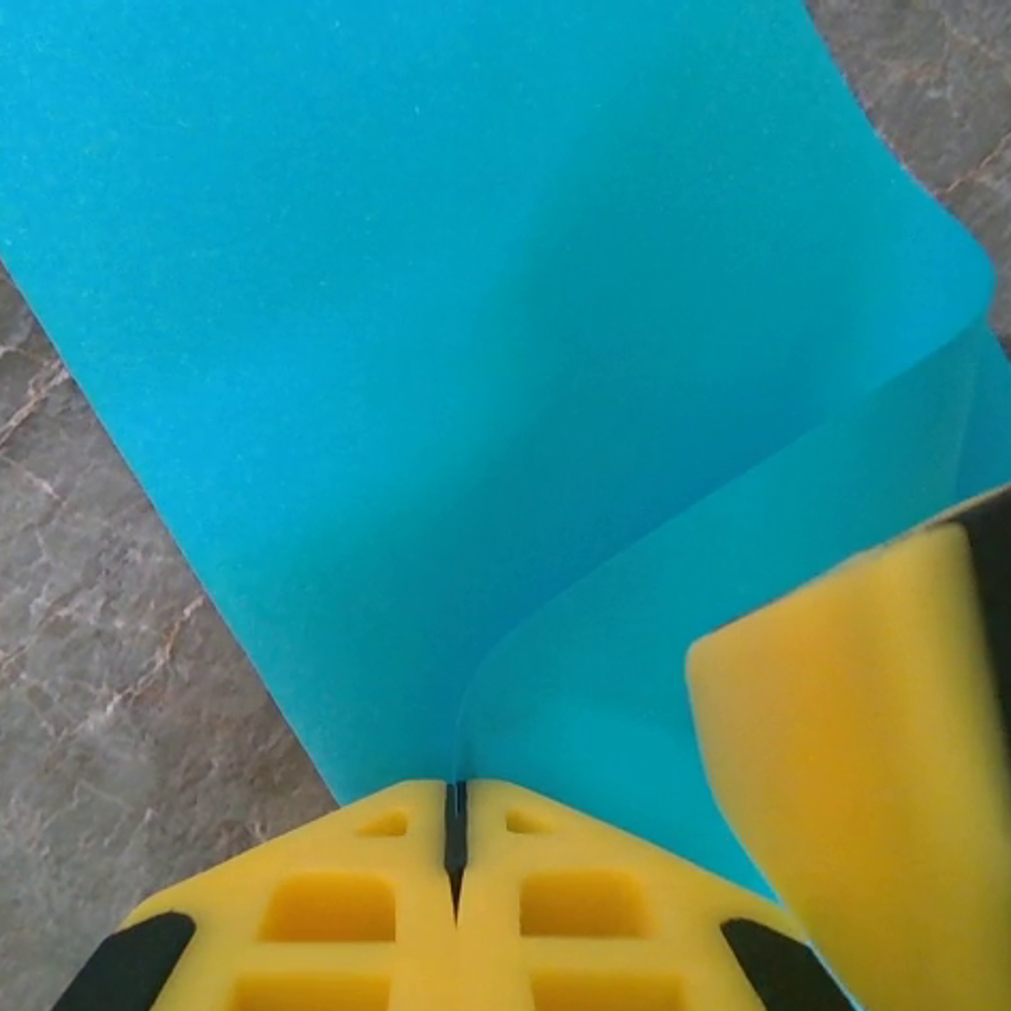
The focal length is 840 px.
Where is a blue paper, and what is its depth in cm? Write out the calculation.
Position in the image: (509, 336)
Edge pixels: (169, 524), (852, 100)
Apparent span = sqrt((852 - 169)**2 + (524 - 100)**2) = 804 px
Actual span ~ 9.3 cm
Depth = focal length * actual span / apparent span = 840 * 9.3 / 804 = 9.7 cm
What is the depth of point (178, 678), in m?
0.09
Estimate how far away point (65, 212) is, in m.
0.09
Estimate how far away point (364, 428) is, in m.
0.09
